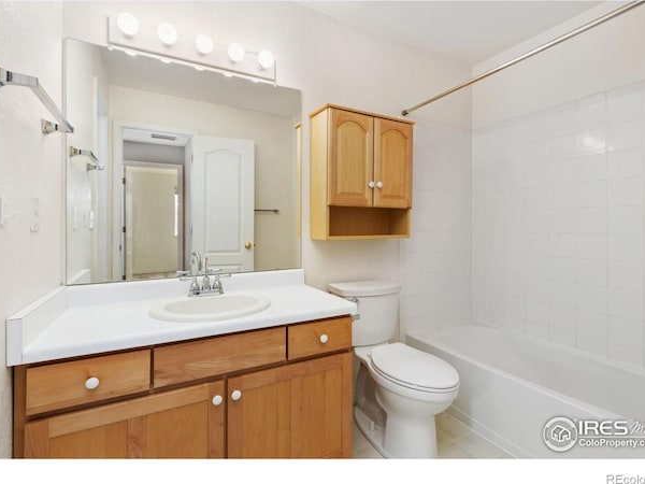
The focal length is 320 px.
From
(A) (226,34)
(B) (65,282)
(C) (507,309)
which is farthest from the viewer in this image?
(C) (507,309)

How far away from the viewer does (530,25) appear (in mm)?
1998

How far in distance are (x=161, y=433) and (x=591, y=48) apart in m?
2.85

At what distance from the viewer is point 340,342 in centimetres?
136

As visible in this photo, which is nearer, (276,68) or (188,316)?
(188,316)

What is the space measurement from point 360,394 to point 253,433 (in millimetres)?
986

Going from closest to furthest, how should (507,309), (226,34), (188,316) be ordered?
(188,316)
(226,34)
(507,309)

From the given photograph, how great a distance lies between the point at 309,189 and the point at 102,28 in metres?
1.19

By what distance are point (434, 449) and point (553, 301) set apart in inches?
49.0

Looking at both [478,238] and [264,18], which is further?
[478,238]

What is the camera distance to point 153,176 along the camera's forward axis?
154cm

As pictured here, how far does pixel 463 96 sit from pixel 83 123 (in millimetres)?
2475

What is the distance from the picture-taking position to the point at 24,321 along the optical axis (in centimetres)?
91

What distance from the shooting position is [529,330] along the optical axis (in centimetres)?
219

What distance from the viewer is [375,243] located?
84.8 inches

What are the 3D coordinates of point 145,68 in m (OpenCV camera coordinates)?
(-0.82, -0.81, 1.52)

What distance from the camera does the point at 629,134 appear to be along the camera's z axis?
1.69 metres

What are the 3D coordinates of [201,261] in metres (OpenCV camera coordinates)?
(-0.60, 0.10, 1.62)

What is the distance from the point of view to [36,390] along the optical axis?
2.97ft

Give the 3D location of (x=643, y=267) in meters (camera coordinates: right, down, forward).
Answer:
(1.69, 0.13, 1.65)

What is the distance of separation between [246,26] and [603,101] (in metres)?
2.04

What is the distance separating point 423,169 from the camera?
91.3 inches

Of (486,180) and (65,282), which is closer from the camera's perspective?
(65,282)
